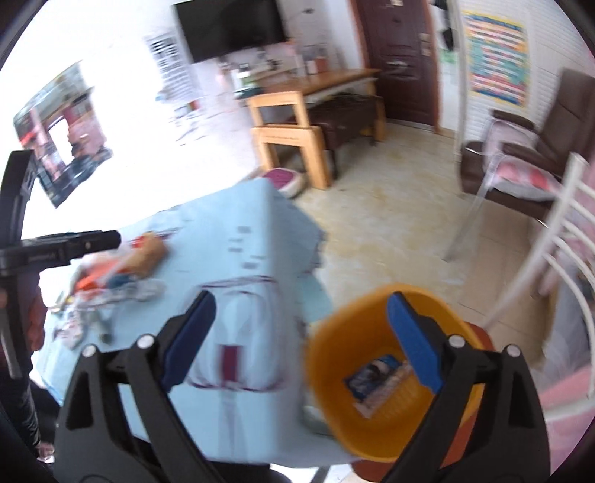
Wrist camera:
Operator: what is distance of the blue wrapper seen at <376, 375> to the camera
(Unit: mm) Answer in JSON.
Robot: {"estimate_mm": 357}
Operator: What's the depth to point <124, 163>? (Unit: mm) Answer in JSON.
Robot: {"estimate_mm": 1106}
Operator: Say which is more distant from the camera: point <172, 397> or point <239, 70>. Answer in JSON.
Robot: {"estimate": "point <239, 70>"}
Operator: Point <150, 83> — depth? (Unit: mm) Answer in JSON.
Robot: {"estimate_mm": 999}
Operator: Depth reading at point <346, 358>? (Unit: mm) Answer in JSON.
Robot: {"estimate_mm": 359}
